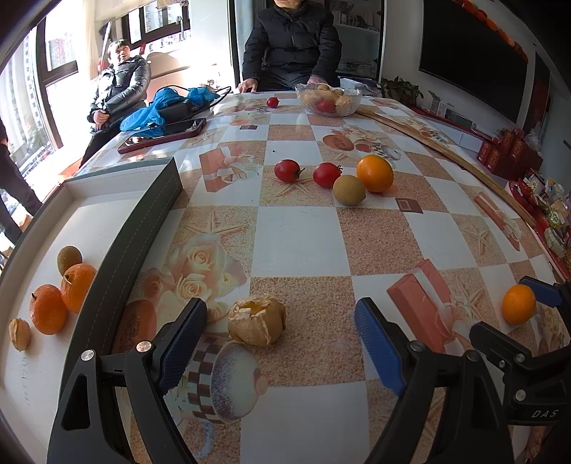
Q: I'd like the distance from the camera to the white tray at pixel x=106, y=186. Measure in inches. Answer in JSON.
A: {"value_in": 7.5}
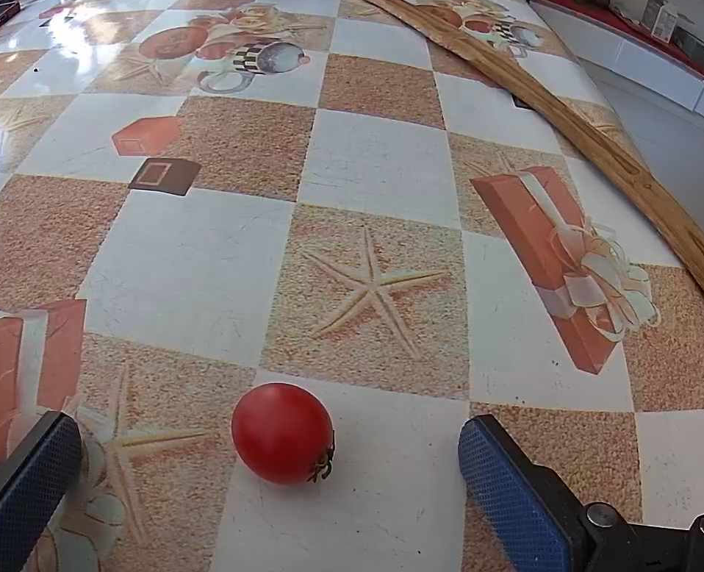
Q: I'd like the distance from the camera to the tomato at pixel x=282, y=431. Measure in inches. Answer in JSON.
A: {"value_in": 3.8}
